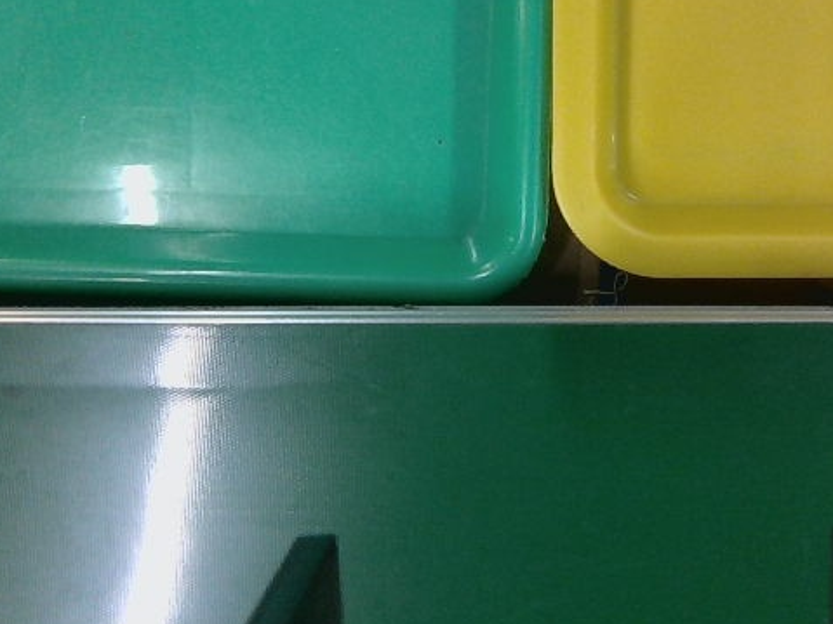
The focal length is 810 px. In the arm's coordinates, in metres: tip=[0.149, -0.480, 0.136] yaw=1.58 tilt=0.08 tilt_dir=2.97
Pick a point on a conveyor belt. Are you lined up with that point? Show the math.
Conveyor belt: pixel (519, 430)
Spot straight below the gripper: (559, 451)
Gap right in the picture ≈ -0.012 m
Gap up in the picture ≈ 0.006 m
Picture right, in the arm's axes = (cos(yaw), sin(yaw)) = (cos(1.58), sin(1.58)) = (-0.009, 1.000)
Picture up, in the arm's axes = (-sin(yaw), cos(yaw)) = (-1.000, -0.009)
Move = gap right * picture right + gap up * picture up = -0.012 * (-0.009, 1.000) + 0.006 * (-1.000, -0.009) = (-0.006, -0.012) m
New position = tip + move = (0.149, -0.480) + (-0.006, -0.012) = (0.143, -0.492) m
Distance to move = sqrt((-0.006)^2 + (-0.012)^2) = 0.013 m
Lined up (within 0.02 m)? 0.013 < 0.02, so yes
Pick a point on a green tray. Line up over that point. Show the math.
Green tray: pixel (240, 13)
Spot straight below the gripper: (559, 451)
Gap right in the picture ≈ -0.106 m
Gap up in the picture ≈ 0.141 m
Picture right, in the arm's axes = (cos(yaw), sin(yaw)) = (cos(1.58), sin(1.58)) = (-0.009, 1.000)
Picture up, in the arm's axes = (-sin(yaw), cos(yaw)) = (-1.000, -0.009)
Move = gap right * picture right + gap up * picture up = -0.106 * (-0.009, 1.000) + 0.141 * (-1.000, -0.009) = (-0.140, -0.107) m
New position = tip + move = (0.149, -0.480) + (-0.140, -0.107) = (0.009, -0.587) m
Distance to move = sqrt((-0.140)^2 + (-0.107)^2) = 0.176 m
Lined up before moving (within 0.02 m)? 0.176 >= 0.02, so no
